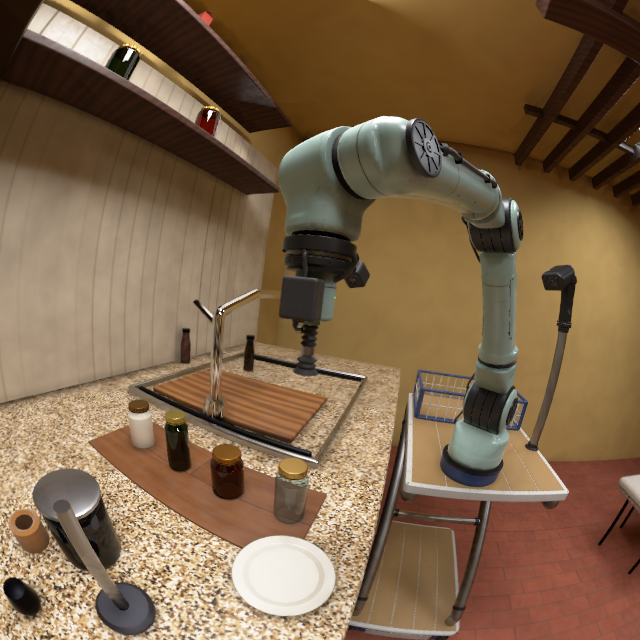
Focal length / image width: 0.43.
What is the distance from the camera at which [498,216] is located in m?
0.35

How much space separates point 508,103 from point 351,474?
248.6 cm

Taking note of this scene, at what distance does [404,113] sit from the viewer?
1.82 m

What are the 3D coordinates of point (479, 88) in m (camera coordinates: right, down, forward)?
(1.132, -1.643, 1.243)

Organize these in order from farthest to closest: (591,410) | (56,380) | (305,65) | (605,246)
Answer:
1. (591,410)
2. (605,246)
3. (305,65)
4. (56,380)

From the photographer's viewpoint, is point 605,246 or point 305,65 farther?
point 605,246

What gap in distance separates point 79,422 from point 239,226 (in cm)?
141.4

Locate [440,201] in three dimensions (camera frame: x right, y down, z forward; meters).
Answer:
(0.135, -0.133, 0.272)

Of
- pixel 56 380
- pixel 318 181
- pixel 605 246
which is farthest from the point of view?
pixel 605 246

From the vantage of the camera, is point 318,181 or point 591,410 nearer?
point 318,181

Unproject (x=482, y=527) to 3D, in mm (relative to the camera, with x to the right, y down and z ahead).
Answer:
(660, 843, 765)

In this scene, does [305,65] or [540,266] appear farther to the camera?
[540,266]

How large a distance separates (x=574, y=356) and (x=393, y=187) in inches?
114.93

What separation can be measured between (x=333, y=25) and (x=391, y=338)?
8.015ft

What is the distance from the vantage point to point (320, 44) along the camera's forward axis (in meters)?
1.15

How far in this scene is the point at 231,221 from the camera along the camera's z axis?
1.55 meters

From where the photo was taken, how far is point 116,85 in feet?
1.49

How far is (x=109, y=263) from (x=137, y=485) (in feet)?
2.70

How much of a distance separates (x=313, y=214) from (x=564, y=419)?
10.303 ft

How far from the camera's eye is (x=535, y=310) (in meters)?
1.97

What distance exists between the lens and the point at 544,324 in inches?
76.37

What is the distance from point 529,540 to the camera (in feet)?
3.36

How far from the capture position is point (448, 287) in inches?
87.20
